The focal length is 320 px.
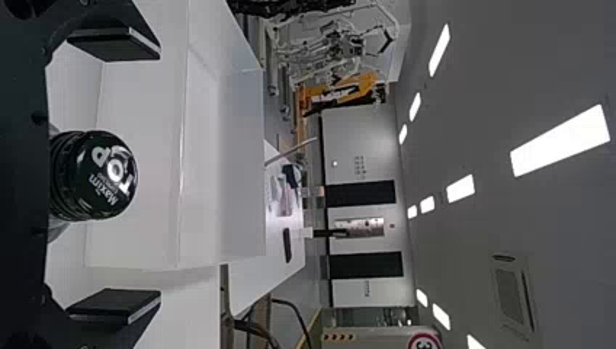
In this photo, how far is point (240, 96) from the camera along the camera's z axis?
1.905 feet

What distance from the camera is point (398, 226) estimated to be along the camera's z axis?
7.741 m

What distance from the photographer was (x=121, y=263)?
269 millimetres

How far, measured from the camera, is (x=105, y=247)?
10.77 inches

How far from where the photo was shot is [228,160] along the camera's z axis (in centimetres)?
56.8

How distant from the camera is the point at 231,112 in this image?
0.579 meters

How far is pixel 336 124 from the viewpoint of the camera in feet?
26.209

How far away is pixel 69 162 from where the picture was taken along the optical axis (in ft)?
0.380
